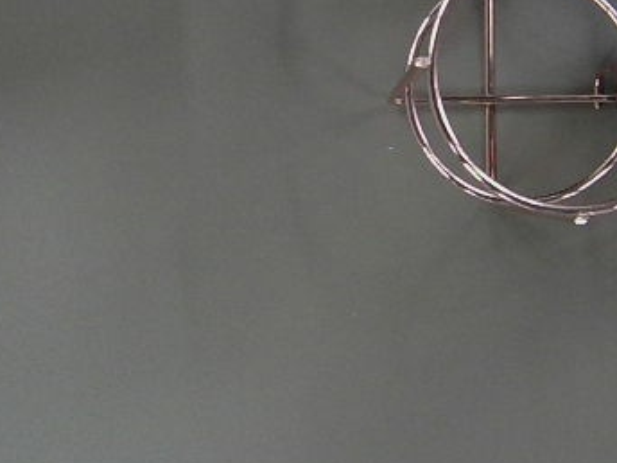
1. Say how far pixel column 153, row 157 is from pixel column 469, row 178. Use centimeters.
about 13.7 cm
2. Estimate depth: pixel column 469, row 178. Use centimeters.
about 36.0 cm
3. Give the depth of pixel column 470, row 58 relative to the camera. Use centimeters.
about 35.8 cm
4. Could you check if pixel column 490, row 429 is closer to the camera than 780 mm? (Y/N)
Y
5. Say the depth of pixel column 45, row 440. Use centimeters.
about 37.2 cm
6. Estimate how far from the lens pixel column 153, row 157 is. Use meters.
about 0.363 m
